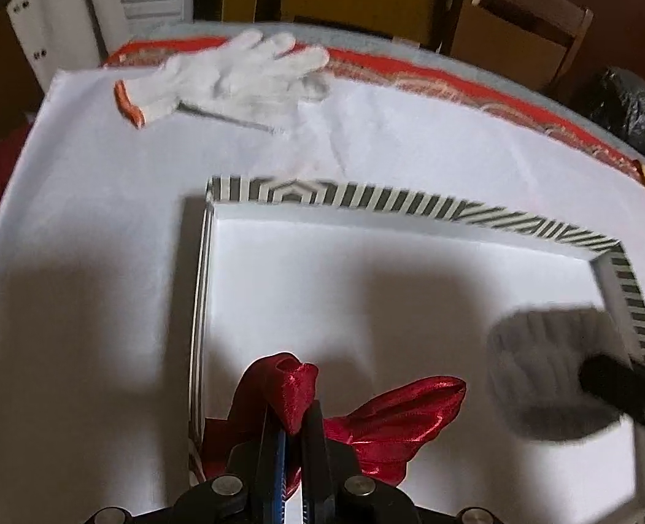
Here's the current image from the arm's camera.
How far is the white work glove near 233,72 from point 248,427 (centimetres)? Leave out the unit. 28.3
Which of these two is further from the camera: the white work glove near 233,72, the red satin bow near 386,418? white work glove
I want to know how far the red satin bow near 386,418 is from point 401,460. I need it in centimetres. Leave out the unit. 1.8
What's the camera depth reading for point 401,460 (centimetres)? Leave out the unit. 12.2
Guess how far point 369,209 is from the lens. I need it in centimetres. Leave out the unit. 21.4
How far would I have to move to get from point 275,7 to point 369,209 in a straight line (centimetres)? Leave out the unit. 78.1
